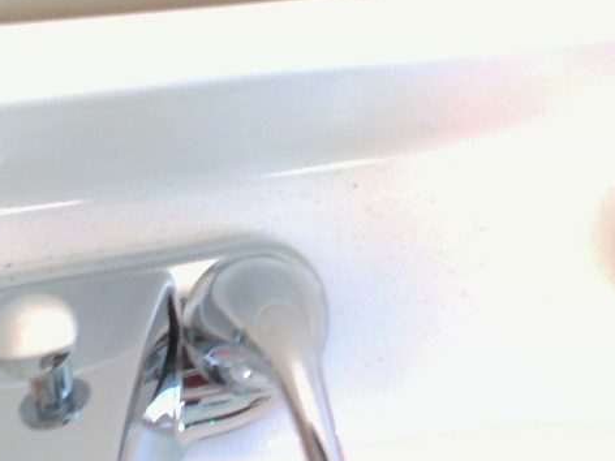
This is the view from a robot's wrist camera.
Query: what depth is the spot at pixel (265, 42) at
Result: The distance from the camera to the spot at pixel (265, 42) is 18.1 centimeters.
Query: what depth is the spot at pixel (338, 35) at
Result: The distance from the camera to the spot at pixel (338, 35) is 18.5 centimeters.
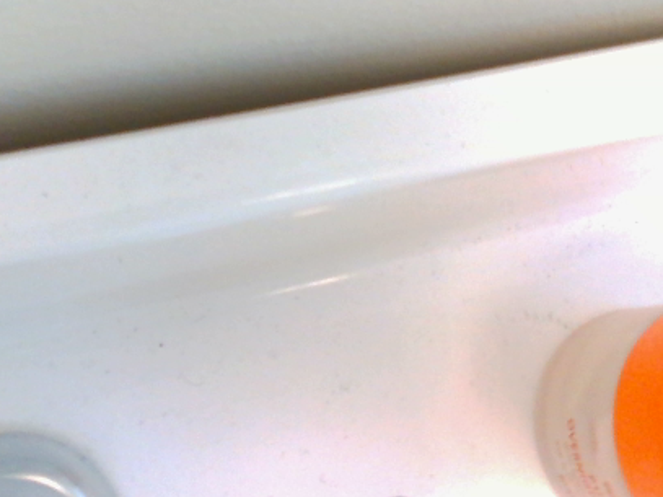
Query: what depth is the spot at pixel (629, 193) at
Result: The distance from the camera to the spot at pixel (629, 193) is 25.9 centimeters.
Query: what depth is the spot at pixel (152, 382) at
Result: The distance from the camera to the spot at pixel (152, 382) is 22.5 centimeters.
